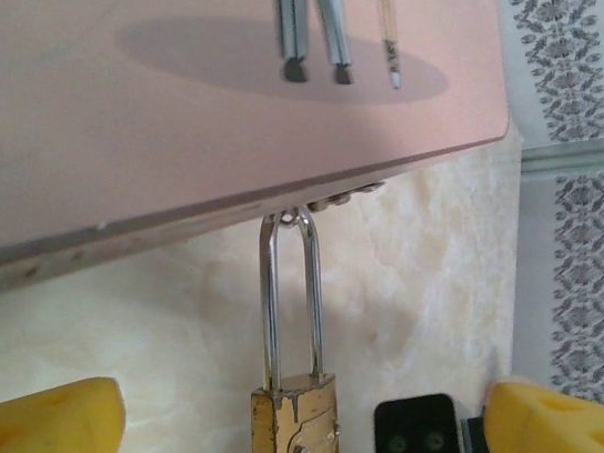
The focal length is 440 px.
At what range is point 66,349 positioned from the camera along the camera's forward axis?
0.12 m

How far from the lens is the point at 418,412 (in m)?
0.20

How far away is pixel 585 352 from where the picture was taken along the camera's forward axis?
1.882 feet

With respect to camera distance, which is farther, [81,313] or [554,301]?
[554,301]

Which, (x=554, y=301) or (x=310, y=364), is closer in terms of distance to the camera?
(x=310, y=364)

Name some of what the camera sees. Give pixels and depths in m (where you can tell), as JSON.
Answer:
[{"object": "padlock", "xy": [295, 438]}, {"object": "table", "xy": [430, 273], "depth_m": 0.341}]

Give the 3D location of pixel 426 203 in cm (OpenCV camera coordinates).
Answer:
(9.7, -1.7, 34.0)

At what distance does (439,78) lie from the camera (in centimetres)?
12.3

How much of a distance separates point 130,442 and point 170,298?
1.85 inches

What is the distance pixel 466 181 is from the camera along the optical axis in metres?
0.42

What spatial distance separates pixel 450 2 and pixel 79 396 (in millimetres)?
139

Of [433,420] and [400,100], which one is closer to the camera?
[400,100]

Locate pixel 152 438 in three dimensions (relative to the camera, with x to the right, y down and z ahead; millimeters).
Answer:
(-49, 70, 141)

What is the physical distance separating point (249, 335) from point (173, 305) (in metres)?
0.04

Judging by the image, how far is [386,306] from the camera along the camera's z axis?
28.0 cm

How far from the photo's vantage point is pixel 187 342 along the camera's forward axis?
154 mm

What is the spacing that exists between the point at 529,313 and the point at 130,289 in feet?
2.08

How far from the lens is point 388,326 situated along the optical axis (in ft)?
0.92
